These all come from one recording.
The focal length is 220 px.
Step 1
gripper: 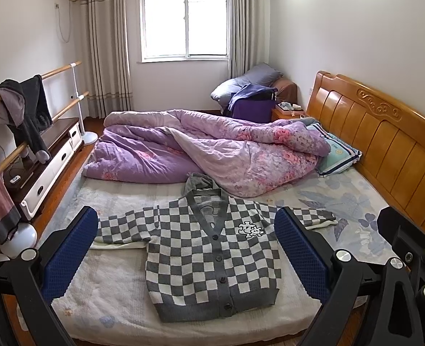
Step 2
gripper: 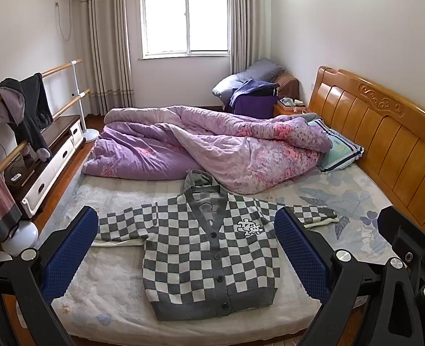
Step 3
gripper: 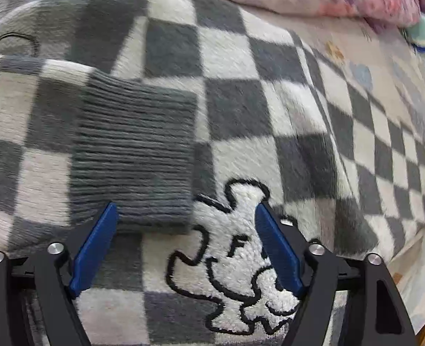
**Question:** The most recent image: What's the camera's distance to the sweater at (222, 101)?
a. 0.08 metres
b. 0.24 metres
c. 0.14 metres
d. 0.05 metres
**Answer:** c. 0.14 metres

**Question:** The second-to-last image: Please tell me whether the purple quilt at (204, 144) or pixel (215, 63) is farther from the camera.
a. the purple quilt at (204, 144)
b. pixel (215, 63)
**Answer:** b. pixel (215, 63)

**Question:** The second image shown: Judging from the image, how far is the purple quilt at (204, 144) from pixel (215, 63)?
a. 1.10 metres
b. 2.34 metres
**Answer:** b. 2.34 metres

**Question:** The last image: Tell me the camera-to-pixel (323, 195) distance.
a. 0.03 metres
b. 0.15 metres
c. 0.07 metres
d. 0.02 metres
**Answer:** b. 0.15 metres

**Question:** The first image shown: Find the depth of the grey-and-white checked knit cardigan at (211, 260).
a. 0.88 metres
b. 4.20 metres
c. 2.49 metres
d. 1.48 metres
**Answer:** a. 0.88 metres

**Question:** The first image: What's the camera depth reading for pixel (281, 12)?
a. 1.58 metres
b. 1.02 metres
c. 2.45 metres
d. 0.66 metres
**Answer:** c. 2.45 metres

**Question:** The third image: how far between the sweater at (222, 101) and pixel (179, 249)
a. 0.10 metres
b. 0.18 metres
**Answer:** a. 0.10 metres

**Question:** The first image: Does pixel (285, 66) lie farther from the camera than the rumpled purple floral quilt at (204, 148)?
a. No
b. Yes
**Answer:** b. Yes

